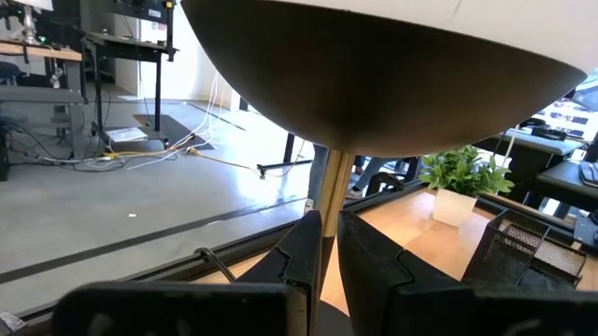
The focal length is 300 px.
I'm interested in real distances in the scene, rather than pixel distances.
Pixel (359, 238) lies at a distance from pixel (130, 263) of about 179 cm.
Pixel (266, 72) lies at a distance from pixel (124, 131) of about 349 cm.
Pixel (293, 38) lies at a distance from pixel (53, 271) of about 185 cm.
